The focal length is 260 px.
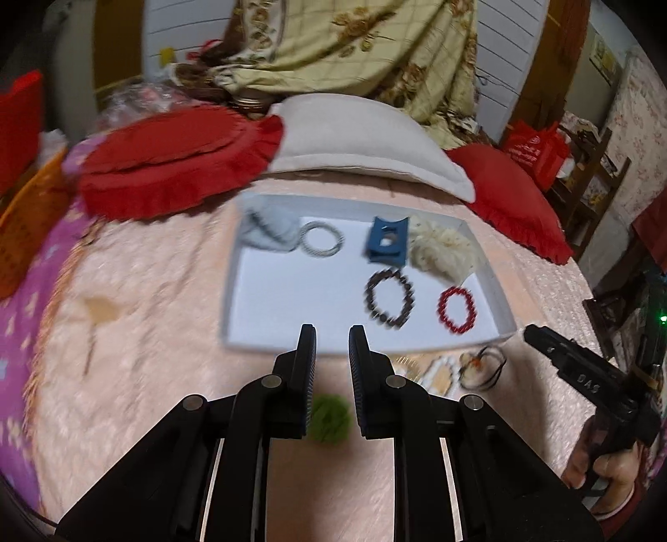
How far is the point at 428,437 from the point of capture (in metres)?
0.053

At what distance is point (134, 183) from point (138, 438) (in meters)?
0.310

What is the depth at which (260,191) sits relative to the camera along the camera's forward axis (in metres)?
0.356

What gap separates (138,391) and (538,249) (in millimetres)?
688

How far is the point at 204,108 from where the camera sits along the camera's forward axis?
37.1cm

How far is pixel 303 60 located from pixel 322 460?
0.985 metres

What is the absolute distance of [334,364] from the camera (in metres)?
0.229

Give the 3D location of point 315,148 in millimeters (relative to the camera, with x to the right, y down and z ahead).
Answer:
(-23, -198, 374)

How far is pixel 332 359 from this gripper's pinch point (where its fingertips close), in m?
0.110

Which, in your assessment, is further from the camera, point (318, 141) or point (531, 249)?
point (531, 249)

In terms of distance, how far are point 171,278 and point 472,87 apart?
1133 millimetres

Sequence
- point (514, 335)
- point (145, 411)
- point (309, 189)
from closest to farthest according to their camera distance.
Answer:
point (145, 411) < point (514, 335) < point (309, 189)

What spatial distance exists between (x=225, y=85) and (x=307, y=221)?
63.4cm

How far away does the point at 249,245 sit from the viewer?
299mm

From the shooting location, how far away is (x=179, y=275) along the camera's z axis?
254mm

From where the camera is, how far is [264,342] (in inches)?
9.02

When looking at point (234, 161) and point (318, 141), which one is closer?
point (234, 161)

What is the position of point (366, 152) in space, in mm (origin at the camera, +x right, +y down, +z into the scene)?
(58, -195, 382)

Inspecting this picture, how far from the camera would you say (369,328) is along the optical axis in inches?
10.10

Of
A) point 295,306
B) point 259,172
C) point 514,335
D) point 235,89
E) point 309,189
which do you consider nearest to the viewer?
point 295,306

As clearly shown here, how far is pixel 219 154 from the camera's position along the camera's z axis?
1.011 ft

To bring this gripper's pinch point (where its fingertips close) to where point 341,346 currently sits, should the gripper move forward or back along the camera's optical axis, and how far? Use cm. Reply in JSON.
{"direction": "forward", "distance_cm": 11.0}

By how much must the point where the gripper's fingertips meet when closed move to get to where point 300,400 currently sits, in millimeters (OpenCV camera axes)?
(-9, 5, -58)

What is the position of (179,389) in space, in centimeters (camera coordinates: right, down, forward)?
(-13.4, 10.3, 18.2)

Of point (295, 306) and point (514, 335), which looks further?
point (514, 335)

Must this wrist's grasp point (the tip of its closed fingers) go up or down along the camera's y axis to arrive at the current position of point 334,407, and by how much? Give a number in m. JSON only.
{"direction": "down", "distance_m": 0.082}

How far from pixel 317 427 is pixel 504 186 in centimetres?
56.3
